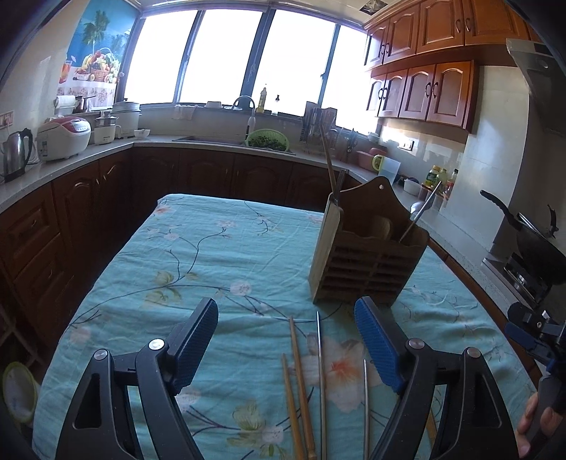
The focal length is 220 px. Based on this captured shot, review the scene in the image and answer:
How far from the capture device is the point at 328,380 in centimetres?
20.0

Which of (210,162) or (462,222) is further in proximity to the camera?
(210,162)

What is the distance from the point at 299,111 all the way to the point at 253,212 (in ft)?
6.074

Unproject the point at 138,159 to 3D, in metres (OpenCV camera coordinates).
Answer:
(-0.906, -0.510, 1.103)

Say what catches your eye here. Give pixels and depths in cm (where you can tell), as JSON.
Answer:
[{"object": "kettle", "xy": [15, 151]}, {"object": "stove", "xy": [516, 278]}, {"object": "brown wooden utensil holder", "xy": [368, 262], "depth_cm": 27.6}, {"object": "green colander", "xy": [267, 138], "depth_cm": 146.2}, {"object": "floral teal tablecloth", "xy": [212, 255], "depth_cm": 34.9}, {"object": "spoon", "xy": [422, 209]}]

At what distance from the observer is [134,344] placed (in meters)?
0.179

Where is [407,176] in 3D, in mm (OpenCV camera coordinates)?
(951, -482, 1436)

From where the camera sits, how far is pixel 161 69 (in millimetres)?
1431

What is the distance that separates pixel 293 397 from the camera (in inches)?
6.94

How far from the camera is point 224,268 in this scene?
1.077ft

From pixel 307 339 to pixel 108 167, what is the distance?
1214 millimetres

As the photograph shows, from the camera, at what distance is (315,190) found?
138.3 centimetres

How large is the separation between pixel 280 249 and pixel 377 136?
1.987 m

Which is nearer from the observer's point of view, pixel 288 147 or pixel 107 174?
pixel 107 174

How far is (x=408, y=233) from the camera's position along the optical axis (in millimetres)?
290

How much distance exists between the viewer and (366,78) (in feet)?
5.660

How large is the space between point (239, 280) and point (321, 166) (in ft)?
3.794

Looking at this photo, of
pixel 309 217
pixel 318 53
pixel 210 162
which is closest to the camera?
pixel 309 217
